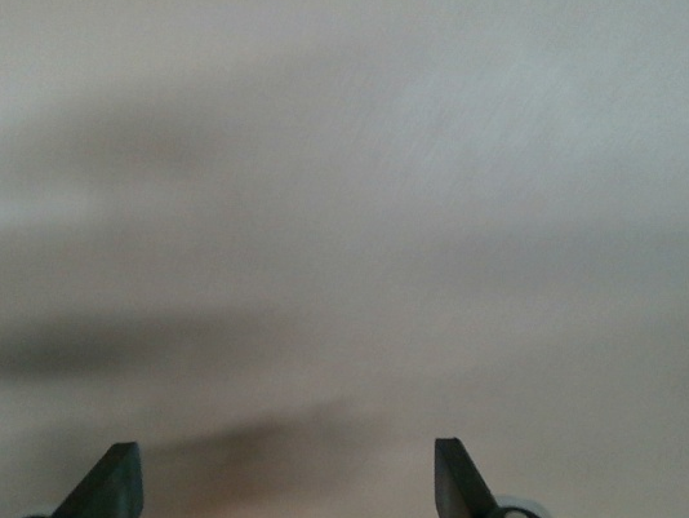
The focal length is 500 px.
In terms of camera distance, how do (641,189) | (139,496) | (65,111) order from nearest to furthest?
(139,496), (65,111), (641,189)

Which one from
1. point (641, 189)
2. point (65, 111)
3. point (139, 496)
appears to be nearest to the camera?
point (139, 496)

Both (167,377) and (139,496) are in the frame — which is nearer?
(139,496)

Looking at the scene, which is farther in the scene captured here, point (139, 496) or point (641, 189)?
point (641, 189)

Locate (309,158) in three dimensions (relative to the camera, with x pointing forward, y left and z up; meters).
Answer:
(0.243, 0.018, 0.049)

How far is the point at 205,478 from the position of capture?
24.8cm

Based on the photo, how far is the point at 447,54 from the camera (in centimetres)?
24.5

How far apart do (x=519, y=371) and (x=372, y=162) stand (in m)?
0.130

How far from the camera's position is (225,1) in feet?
0.770

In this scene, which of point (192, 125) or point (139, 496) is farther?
point (192, 125)

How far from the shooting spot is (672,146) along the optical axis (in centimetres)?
25.7

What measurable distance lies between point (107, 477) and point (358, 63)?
0.202 m

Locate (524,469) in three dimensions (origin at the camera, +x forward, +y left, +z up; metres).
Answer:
(0.261, -0.093, -0.110)

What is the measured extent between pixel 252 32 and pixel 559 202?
0.172 meters

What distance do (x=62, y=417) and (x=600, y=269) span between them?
0.281 meters

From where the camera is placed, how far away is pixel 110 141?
0.234m

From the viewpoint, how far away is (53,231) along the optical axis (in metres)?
0.234

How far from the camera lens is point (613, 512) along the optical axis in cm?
26.7

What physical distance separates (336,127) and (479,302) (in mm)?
113

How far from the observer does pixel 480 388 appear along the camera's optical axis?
0.257 metres

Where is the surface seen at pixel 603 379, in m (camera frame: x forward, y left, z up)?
(0.262, -0.133, -0.062)

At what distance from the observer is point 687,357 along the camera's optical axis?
0.264 meters

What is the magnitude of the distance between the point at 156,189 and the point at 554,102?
19.9 cm
